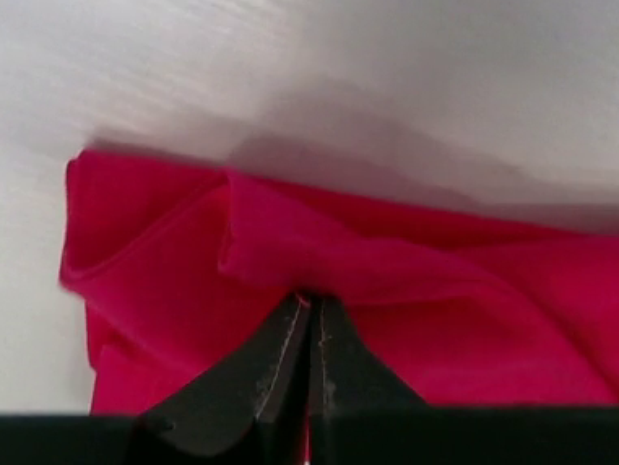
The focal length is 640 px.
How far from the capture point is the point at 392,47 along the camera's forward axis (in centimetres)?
14.6

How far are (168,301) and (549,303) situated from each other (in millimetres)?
106

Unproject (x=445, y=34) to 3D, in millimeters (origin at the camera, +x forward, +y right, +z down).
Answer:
(142, 31, -45)

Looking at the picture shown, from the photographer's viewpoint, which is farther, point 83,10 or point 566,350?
point 566,350

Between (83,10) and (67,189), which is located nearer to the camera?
(83,10)

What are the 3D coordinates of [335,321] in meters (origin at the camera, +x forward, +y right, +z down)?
(0.122, 0.005, 0.017)

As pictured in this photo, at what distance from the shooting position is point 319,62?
0.494 feet

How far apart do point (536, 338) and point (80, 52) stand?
141mm

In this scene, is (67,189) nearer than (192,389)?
No

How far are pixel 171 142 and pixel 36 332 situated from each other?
10.8 cm

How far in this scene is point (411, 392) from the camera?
8.9cm

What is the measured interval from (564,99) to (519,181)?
26 millimetres

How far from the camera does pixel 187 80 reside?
0.517ft

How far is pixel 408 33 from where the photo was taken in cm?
14.3

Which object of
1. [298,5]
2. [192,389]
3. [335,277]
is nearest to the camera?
[192,389]

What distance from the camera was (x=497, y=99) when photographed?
152 millimetres

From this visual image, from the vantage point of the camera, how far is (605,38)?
0.138m

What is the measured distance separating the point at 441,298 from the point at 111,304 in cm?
9.1

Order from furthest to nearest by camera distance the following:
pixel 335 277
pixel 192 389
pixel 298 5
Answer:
pixel 335 277, pixel 298 5, pixel 192 389

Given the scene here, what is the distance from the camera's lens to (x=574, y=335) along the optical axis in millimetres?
179

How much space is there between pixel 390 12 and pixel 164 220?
0.264 ft

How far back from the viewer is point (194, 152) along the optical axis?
17.2 cm

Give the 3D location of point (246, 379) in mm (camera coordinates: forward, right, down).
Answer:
(92, -9, 21)
